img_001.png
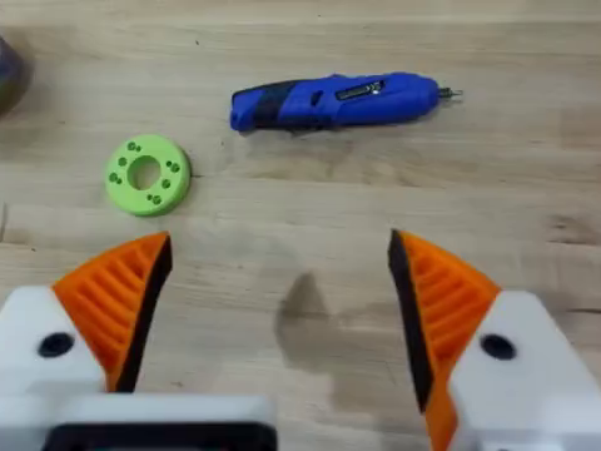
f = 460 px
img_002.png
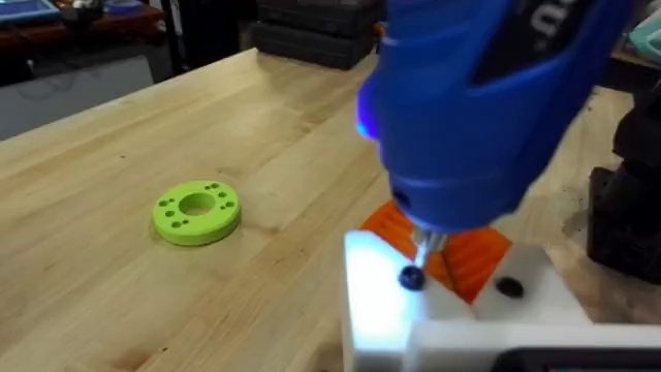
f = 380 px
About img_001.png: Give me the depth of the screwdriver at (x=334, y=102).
It's roughly 0.443 m from the lens.
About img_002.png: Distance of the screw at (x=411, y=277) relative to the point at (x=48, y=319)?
Around 0.325 m.
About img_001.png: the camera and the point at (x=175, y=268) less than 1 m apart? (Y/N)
Y
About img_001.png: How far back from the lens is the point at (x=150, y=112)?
Estimated at 0.508 m.
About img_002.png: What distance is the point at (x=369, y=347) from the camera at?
About 0.100 m.
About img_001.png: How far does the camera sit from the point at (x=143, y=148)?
Somewhere near 0.477 m.
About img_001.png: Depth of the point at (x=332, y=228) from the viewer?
It's roughly 0.460 m from the lens.
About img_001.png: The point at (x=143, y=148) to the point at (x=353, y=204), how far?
0.229 m or so.
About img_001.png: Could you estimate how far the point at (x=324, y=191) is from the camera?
Approximately 0.468 m.
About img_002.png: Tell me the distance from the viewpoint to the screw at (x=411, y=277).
The camera is 0.118 m from the screw at (x=411, y=277).
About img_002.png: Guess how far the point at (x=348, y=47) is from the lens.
0.759 m from the camera.
